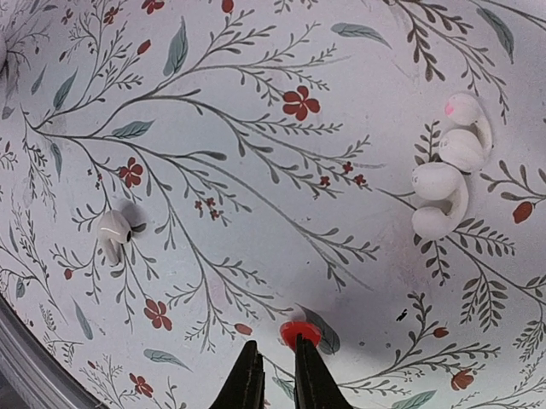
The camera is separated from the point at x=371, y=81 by 4.0 inches.
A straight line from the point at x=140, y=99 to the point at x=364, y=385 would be 6.8 inches long.
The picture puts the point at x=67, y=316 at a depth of 6.3 inches.
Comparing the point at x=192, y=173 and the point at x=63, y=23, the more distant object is the point at x=63, y=23.
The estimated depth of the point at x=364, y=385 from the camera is 4.3 inches.
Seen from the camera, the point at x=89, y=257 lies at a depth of 5.7 inches.
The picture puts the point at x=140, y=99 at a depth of 5.1 inches.
